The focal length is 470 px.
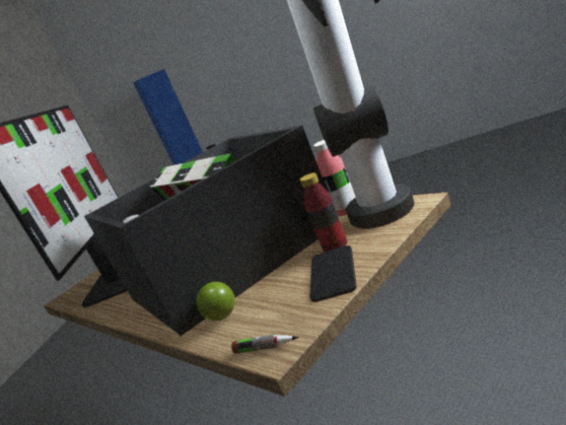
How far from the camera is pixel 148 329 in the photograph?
34.53 inches

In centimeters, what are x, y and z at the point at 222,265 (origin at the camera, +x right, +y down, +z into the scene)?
(-10.9, 9.6, 84.3)

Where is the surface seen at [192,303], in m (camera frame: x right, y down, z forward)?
(-0.159, 0.160, 0.814)

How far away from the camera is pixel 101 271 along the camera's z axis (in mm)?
1181

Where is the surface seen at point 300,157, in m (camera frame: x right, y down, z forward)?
(0.033, -0.107, 0.926)

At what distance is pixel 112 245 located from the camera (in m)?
0.88

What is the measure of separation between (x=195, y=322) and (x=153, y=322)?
0.13 meters

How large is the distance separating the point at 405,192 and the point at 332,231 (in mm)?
165

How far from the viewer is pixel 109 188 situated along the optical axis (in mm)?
1380

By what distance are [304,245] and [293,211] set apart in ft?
0.24

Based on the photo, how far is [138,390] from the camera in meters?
2.37

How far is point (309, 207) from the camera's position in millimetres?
862

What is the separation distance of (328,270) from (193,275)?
0.23 m

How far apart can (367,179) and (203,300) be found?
37.7 cm

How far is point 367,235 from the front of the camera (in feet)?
2.94

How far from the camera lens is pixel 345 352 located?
2048mm

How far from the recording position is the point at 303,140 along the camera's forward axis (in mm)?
927

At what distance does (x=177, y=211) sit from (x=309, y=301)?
0.27m
